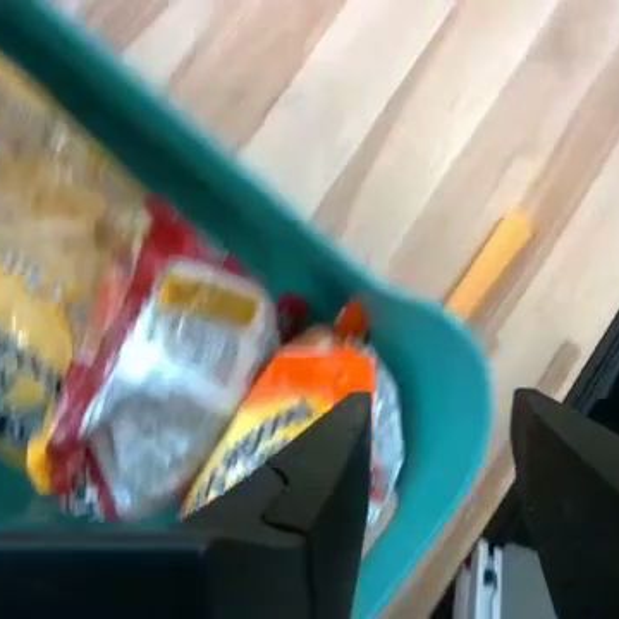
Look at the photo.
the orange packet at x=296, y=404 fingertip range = 10.8 cm
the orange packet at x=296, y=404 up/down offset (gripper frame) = down: 4.7 cm
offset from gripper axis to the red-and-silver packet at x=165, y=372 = left: 8.5 cm and down: 2.4 cm
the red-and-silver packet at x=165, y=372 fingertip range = 11.1 cm
